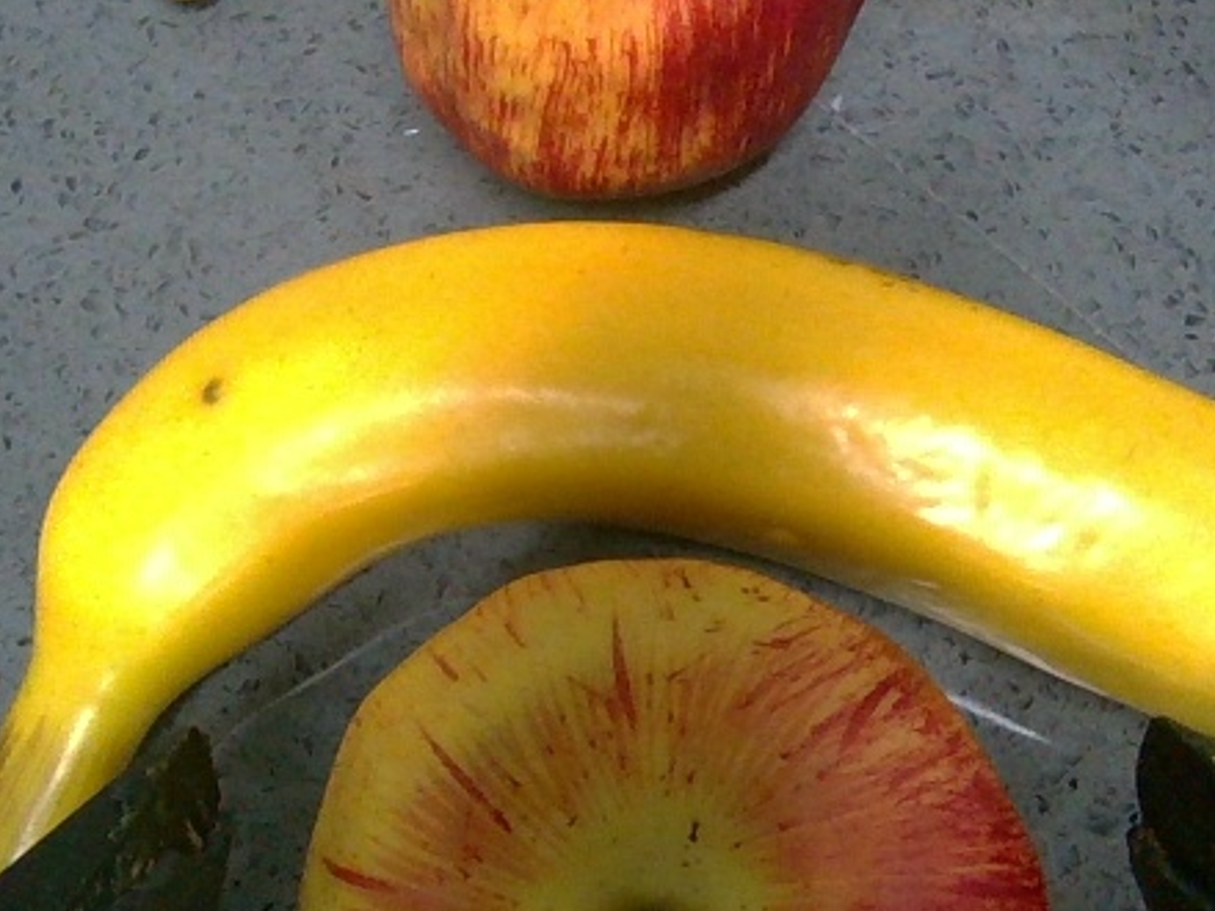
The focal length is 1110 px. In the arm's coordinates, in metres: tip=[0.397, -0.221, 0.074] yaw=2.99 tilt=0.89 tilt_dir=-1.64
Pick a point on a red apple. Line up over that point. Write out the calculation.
Red apple: at (677, 893)
Spot straight below the gripper: (650, 739)
Gap right in the picture ≈ 0.002 m
Gap up in the picture ≈ -0.013 m
Picture right, in the arm's axes = (cos(yaw), sin(yaw)) = (cos(2.99), sin(2.99)) = (-0.989, 0.151)
Picture up, in the arm's axes = (-sin(yaw), cos(yaw)) = (-0.151, -0.989)
Move = gap right · picture right + gap up · picture up = 0.002 · (-0.989, 0.151) + (-0.013) · (-0.151, -0.989) = (0.000, 0.013) m
Target = tip + move = (0.397, -0.221) + (0.000, 0.013) = (0.397, -0.208) m
Length of the move = √(0.000² + 0.013²) = 0.013 m
Lined up already (within 0.02 m)? 0.013 < 0.02, so yes
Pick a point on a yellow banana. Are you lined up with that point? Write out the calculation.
Yellow banana: at (722, 423)
Spot straight below the gripper: (650, 739)
Gap right in the picture ≈ 0.009 m
Gap up in the picture ≈ 0.041 m
Picture right, in the arm's axes = (cos(yaw), sin(yaw)) = (cos(2.99), sin(2.99)) = (-0.989, 0.151)
Picture up, in the arm's axes = (-sin(yaw), cos(yaw)) = (-0.151, -0.989)
Move = gap right · picture right + gap up · picture up = 0.009 · (-0.989, 0.151) + 0.041 · (-0.151, -0.989) = (-0.015, -0.039) m
Target = tip + move = (0.397, -0.221) + (-0.015, -0.039) = (0.382, -0.260) m
Length of the move = √((-0.015)² + (-0.039)²) = 0.042 m
Lined up (within 0.02 m)? 0.042 ≥ 0.02, so no
